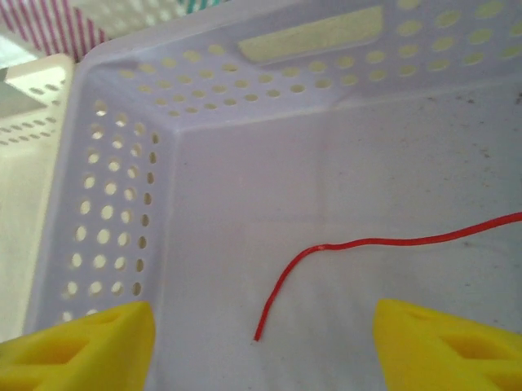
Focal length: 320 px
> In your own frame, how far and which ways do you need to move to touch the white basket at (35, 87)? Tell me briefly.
Approximately 15.0 centimetres left, 4.4 centimetres up and 15.4 centimetres forward.
